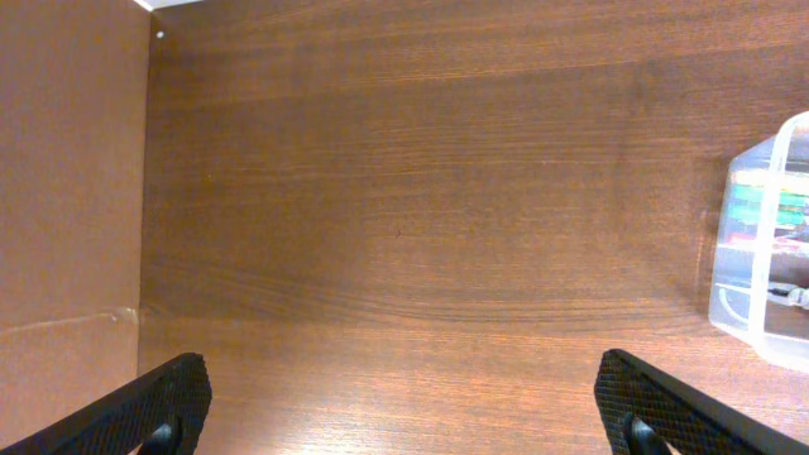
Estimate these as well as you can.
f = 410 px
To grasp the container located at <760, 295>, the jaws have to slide right.
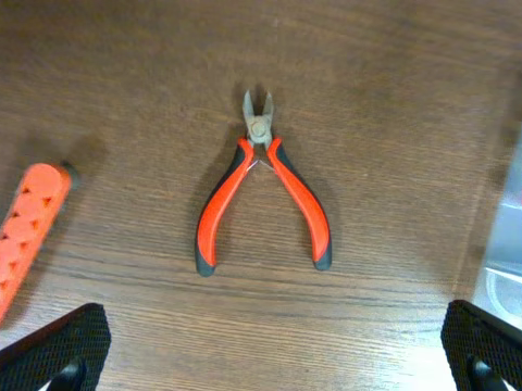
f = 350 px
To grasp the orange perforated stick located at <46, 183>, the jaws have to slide left.
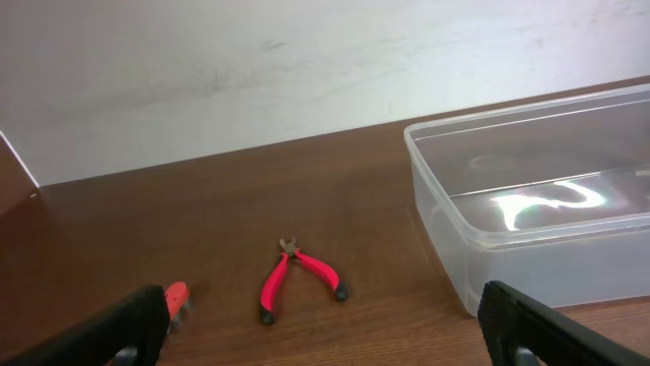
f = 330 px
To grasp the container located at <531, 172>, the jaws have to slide right.
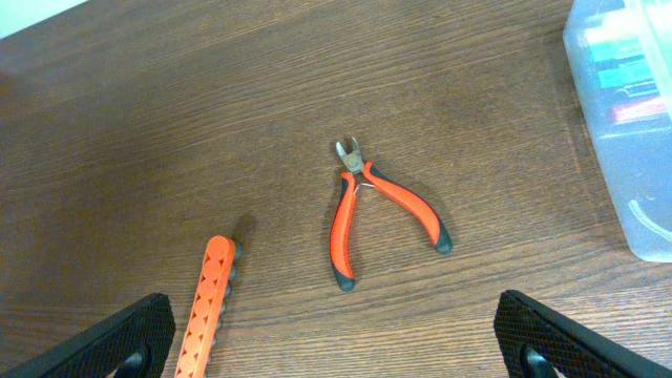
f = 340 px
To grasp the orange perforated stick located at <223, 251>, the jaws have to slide left.
